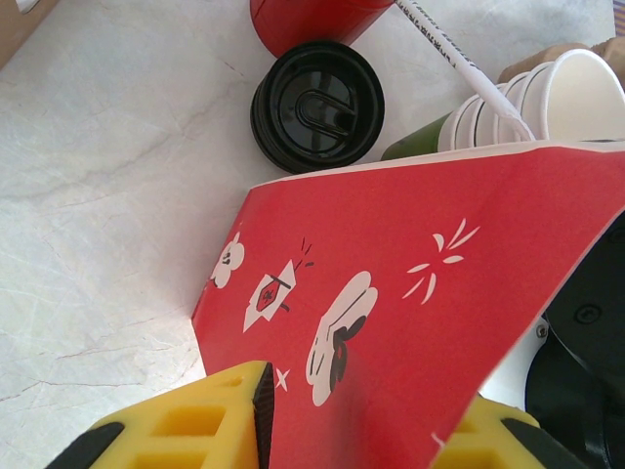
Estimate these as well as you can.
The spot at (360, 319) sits 9.0 centimeters from the camera.
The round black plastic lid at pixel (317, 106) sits 28.7 centimeters from the camera.
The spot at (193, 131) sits 28.8 centimeters from the camera.
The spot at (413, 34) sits 38.8 centimeters from the camera.
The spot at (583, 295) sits 10.3 centimeters from the camera.
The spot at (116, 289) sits 26.1 centimeters from the camera.
